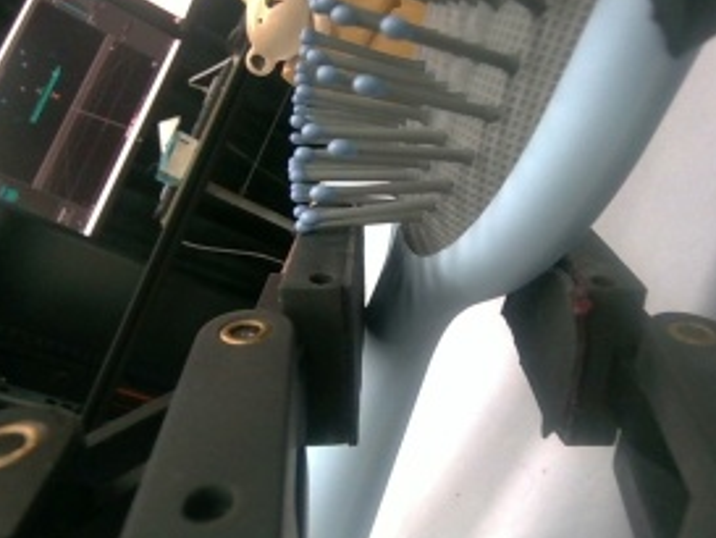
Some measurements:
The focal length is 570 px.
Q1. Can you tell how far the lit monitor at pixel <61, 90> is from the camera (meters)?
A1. I'd estimate 1.520 meters.

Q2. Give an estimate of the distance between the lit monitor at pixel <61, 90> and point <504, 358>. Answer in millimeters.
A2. Somewhere around 1639 millimeters.

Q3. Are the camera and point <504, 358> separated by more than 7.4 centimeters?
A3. Yep.

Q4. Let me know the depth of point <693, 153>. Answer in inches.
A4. The depth is 5.2 inches.

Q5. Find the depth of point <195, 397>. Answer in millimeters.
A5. Around 68 millimeters.

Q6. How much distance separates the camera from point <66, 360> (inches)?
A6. It's 71.5 inches away.

